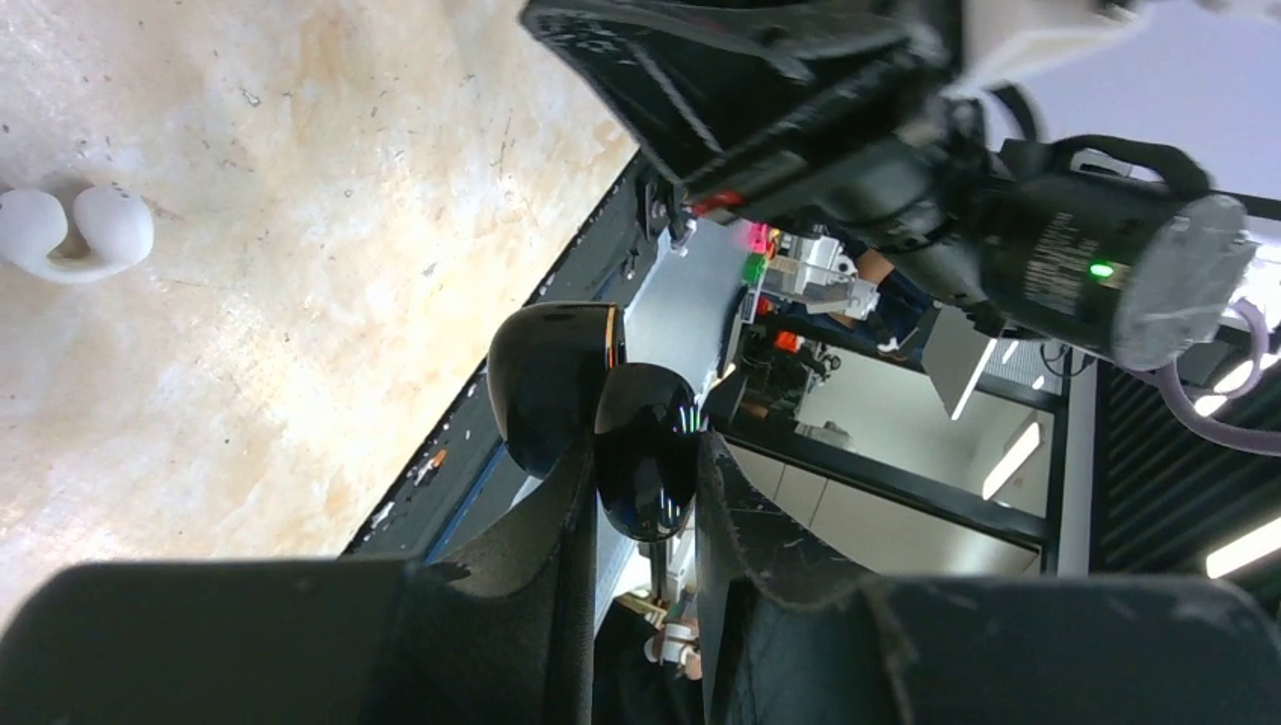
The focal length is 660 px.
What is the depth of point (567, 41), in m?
0.215
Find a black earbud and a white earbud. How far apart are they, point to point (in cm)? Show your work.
Black earbud: pixel (647, 414), depth ≈ 12.6 cm
White earbud: pixel (109, 210), depth ≈ 14.2 cm
Offset across the image ≈ 12.6 cm
Depth offset = 14.2 - 12.6 = 1.6 cm
Total distance = √(offset across the image² + depth offset²) = √(12.6² + 1.6²) = 12.7 cm
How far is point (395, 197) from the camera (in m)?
0.242
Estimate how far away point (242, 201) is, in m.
0.184
